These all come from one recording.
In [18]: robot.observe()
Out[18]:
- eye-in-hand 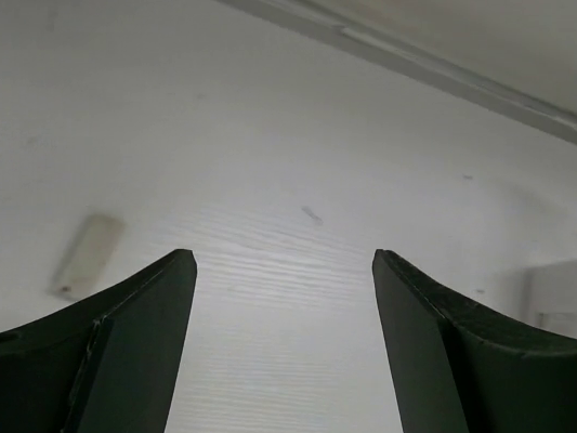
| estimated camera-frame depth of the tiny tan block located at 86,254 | 272 millimetres. |
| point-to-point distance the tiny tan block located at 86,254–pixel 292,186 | 156 millimetres. |
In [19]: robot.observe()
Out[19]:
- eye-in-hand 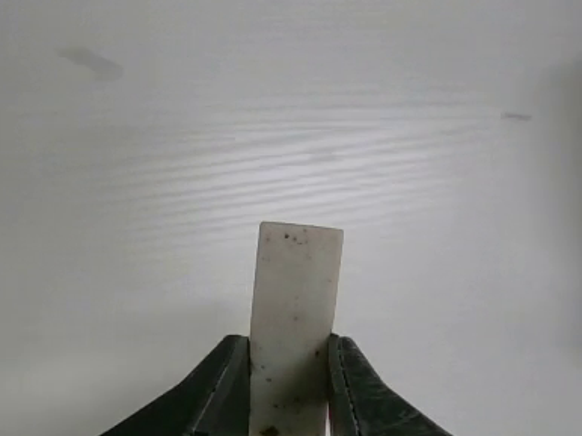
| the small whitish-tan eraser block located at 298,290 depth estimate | 142 millimetres. |
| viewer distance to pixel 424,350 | 253 millimetres. |
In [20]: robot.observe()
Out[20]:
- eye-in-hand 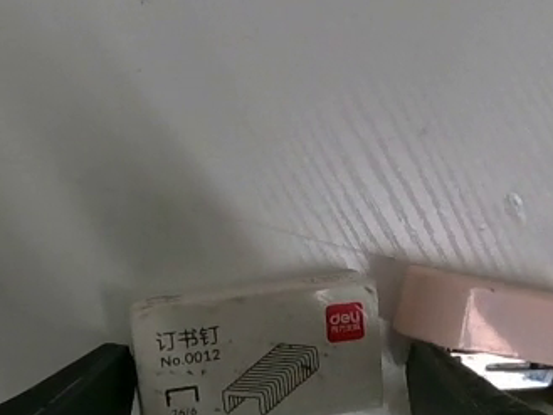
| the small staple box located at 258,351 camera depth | 140 millimetres. |
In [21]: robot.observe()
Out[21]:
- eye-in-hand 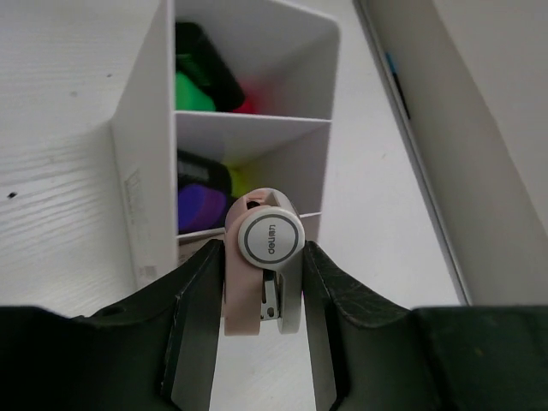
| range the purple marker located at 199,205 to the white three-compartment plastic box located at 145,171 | 35 millimetres. |
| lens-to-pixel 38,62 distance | 209 millimetres. |
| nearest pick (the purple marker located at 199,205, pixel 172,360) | Pixel 172,360. |
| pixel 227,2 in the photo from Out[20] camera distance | 151 millimetres. |
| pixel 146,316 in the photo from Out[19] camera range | 230 millimetres. |
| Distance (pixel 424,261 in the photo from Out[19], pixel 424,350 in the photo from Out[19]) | 39 millimetres. |
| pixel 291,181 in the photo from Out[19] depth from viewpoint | 250 millimetres. |
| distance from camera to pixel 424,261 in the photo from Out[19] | 259 millimetres. |
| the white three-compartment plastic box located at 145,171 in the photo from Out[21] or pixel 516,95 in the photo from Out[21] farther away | Pixel 516,95 in the photo from Out[21]. |
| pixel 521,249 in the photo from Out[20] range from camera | 167 millimetres. |
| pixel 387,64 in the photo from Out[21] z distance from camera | 473 millimetres. |
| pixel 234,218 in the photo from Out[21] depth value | 135 millimetres. |
